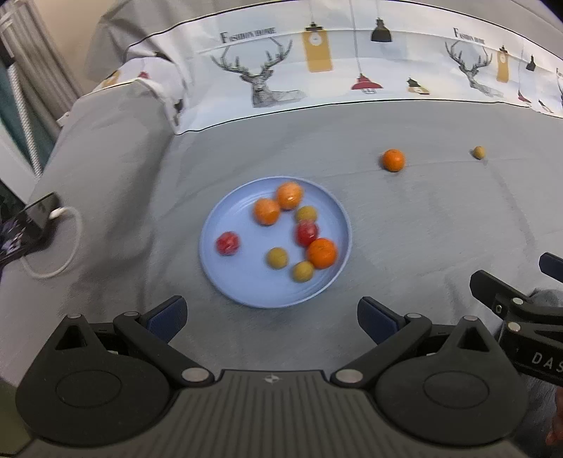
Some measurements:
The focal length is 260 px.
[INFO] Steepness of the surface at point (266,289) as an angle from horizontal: 8 degrees
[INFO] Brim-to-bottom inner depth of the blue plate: 2.2 cm
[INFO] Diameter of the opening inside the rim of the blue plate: 19.0 cm
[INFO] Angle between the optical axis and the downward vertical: 32 degrees
